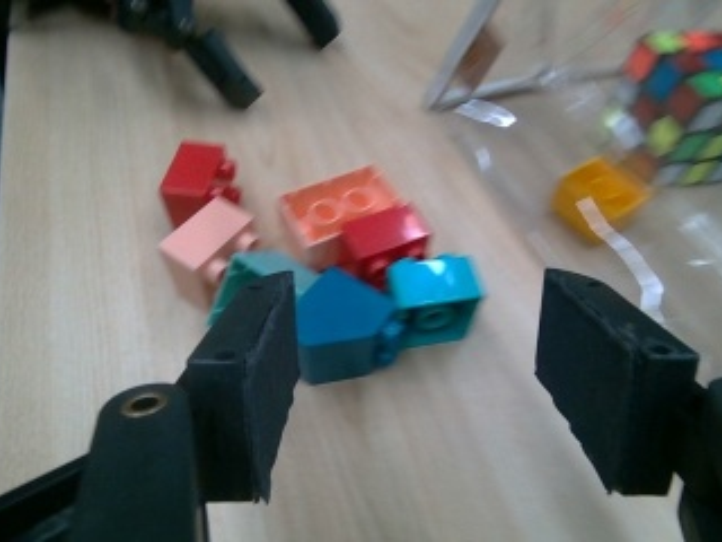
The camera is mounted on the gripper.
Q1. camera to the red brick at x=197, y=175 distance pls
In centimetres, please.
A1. 20.4

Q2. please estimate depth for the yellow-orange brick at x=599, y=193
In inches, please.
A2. 8.9

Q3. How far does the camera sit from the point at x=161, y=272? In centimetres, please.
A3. 21.3

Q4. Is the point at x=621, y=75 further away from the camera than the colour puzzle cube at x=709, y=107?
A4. yes

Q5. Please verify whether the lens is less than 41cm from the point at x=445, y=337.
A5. yes

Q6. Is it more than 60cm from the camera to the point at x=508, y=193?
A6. no

